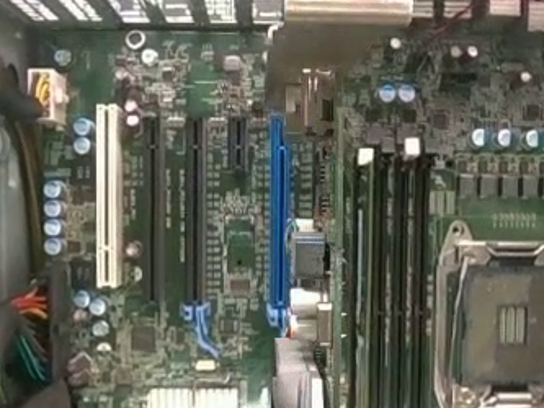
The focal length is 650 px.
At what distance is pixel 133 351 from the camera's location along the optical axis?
31.3 cm

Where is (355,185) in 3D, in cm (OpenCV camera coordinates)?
(4.0, -0.9, 31.3)

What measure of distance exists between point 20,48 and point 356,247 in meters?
0.185

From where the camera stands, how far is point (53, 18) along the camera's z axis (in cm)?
29.7

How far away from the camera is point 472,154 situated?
0.316 metres

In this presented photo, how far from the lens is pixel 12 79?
0.279 meters

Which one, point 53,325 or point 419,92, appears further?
point 419,92

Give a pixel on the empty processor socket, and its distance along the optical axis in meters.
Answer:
(512, 323), 0.315 meters

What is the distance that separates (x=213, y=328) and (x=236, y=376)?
0.026 metres

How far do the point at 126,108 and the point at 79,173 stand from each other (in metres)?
0.039

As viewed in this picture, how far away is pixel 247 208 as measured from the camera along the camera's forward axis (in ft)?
1.032

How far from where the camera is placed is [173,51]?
1.034ft

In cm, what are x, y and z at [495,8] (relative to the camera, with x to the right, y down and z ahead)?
(9.9, -8.6, 28.9)

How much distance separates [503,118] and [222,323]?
0.559 feet

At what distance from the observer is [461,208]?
0.316 meters

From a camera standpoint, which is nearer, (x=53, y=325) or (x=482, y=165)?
(x=53, y=325)

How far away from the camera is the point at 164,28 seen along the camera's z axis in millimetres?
314
